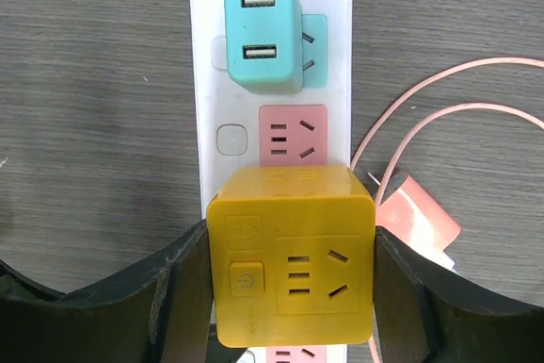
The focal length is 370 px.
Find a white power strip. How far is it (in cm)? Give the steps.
Pixel: (227, 108)
Opposite edges: (196, 89), (350, 89)
Apparent span = 350 - 196 = 154 px
Real span: about 7.7 cm
Distance = focal length * real span / apparent span = 370 * 7.7 / 154 = 18.5 cm
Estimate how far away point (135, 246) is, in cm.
22.9
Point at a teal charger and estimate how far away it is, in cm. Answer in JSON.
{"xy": [264, 47], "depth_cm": 13.5}
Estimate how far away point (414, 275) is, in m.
0.091
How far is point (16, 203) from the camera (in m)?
0.226
